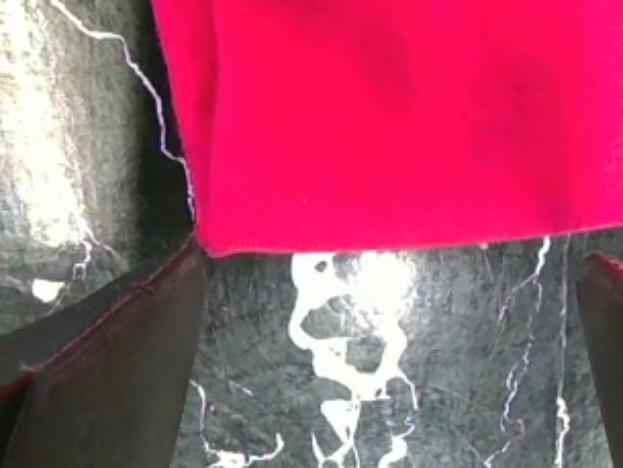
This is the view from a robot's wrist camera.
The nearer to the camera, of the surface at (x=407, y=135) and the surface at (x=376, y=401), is the surface at (x=407, y=135).
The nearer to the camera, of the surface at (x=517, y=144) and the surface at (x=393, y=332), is the surface at (x=517, y=144).
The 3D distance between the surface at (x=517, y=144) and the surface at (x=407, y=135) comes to 1 in.
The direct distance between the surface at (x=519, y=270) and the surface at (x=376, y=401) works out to 2 in.
